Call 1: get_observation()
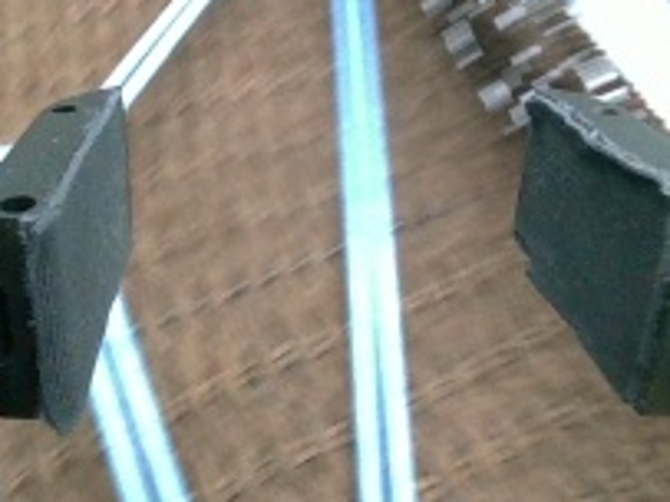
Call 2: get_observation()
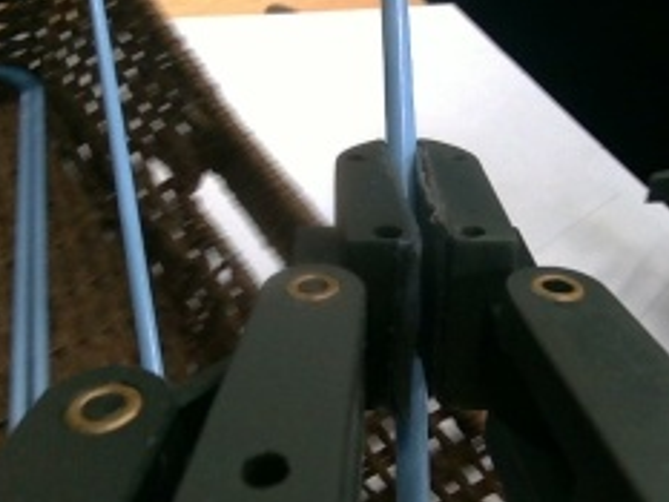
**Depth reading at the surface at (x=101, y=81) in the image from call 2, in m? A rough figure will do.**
0.29

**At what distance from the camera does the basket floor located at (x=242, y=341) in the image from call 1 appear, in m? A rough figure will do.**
0.22

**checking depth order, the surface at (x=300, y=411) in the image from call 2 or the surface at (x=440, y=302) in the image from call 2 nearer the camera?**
surface at (x=300, y=411) in the image from call 2

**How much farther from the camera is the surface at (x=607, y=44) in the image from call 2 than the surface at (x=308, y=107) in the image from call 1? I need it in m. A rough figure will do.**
0.90

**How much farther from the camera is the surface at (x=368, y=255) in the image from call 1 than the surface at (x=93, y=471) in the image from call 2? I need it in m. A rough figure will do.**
0.19

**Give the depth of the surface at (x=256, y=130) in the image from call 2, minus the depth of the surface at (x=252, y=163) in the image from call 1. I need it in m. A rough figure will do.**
0.18

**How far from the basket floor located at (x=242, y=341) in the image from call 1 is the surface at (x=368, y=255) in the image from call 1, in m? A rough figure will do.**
0.05

